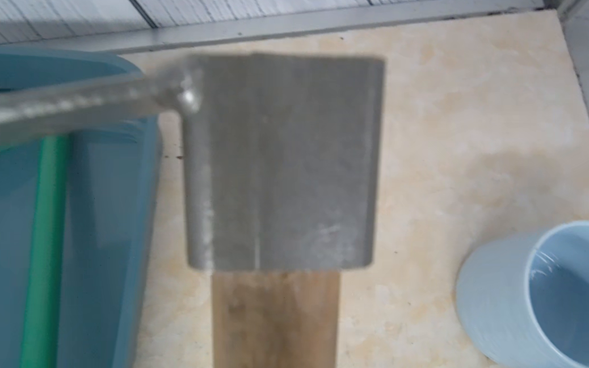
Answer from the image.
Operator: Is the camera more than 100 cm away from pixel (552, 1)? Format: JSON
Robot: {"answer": false}
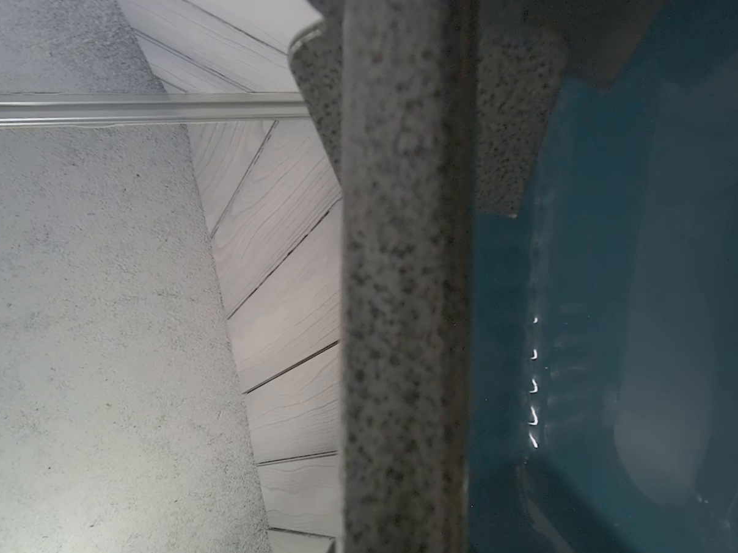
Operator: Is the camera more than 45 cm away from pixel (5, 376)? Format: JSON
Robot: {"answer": true}
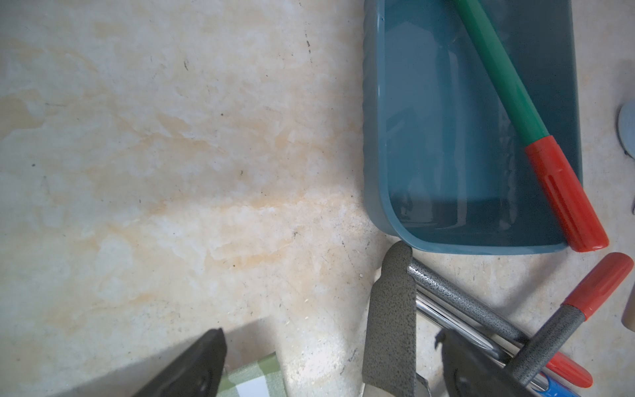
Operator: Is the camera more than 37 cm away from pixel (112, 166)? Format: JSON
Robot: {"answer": false}
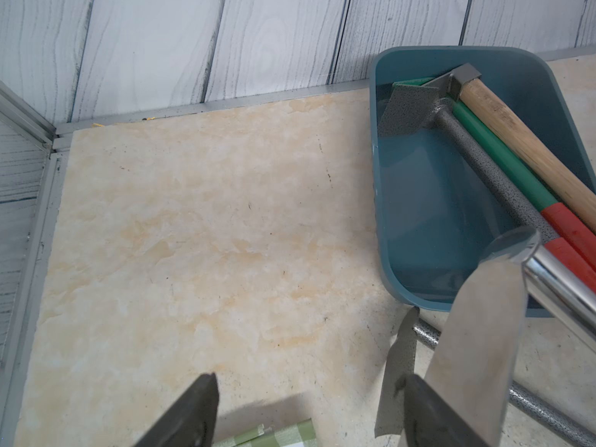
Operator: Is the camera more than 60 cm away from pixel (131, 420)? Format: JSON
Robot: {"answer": false}
